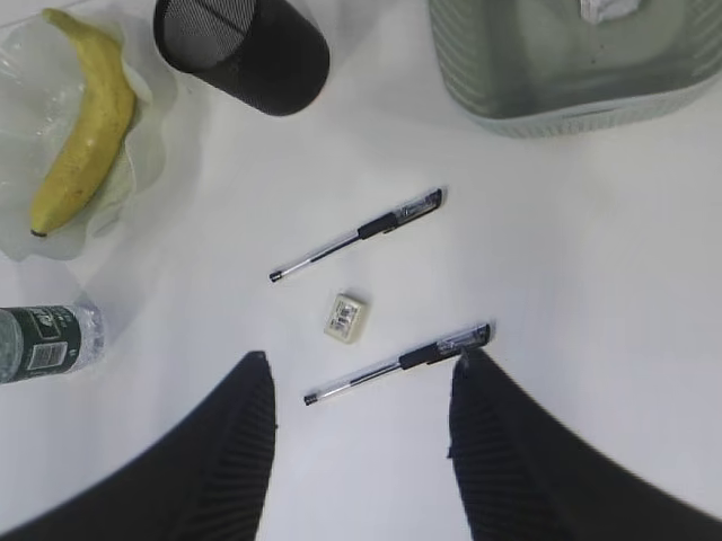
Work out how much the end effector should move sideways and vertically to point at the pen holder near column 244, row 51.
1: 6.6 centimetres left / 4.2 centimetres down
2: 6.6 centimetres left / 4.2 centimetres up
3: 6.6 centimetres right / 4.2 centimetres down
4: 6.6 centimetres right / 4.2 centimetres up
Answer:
2: 6.6 centimetres left / 4.2 centimetres up
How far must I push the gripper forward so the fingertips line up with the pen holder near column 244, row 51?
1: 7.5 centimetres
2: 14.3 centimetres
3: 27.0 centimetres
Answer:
3: 27.0 centimetres
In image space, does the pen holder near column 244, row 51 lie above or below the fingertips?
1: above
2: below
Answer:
1: above
